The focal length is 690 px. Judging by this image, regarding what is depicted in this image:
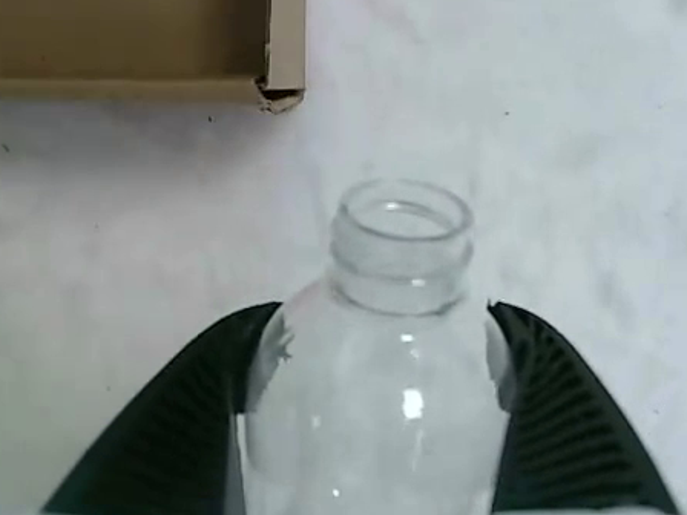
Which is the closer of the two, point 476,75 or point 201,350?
point 201,350

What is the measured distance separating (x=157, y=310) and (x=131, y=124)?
58 millimetres

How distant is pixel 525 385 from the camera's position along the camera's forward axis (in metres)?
0.109

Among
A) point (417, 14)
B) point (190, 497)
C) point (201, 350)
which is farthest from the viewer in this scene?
point (417, 14)

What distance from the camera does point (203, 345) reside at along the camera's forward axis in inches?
4.70

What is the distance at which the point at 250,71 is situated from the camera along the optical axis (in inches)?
7.83

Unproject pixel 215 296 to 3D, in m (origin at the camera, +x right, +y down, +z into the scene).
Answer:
(-0.040, 0.012, 0.218)

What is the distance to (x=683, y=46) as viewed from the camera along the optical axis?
18.6 cm

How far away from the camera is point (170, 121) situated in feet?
0.681

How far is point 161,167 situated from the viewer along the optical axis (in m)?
0.211

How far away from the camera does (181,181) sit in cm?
21.1

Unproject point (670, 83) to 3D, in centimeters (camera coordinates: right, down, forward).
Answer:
(9.2, -4.9, 18.9)

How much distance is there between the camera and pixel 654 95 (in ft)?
0.623

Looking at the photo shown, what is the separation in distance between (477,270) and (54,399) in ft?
0.468

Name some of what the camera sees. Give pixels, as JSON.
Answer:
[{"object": "clear bottle", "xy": [393, 390]}]

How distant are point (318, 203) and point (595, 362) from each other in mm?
97

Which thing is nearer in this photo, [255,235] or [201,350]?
[201,350]

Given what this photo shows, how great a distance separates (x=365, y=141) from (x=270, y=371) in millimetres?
101
